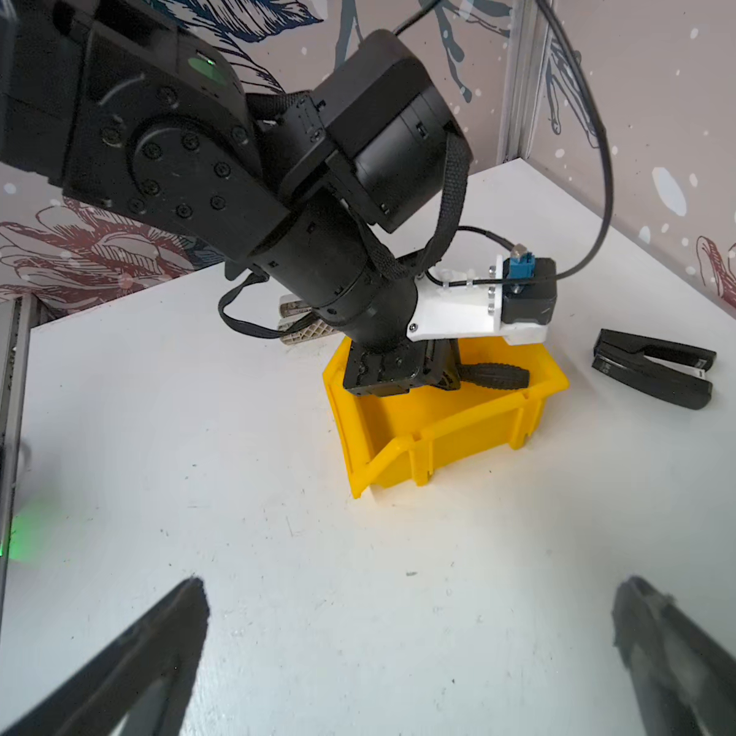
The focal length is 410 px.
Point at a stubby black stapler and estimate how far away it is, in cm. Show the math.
Pixel: (625, 354)
Edge pixels: (647, 393), (660, 339)
Apparent size = sqrt((660 - 647)^2 + (393 - 339)^2) = 56 px
Real size: about 5.0 cm
Distance = focal length * real size / apparent size = 410 * 5.0 / 56 = 36.6 cm
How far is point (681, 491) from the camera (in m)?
0.34
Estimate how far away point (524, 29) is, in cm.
58.1
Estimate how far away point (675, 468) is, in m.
0.35
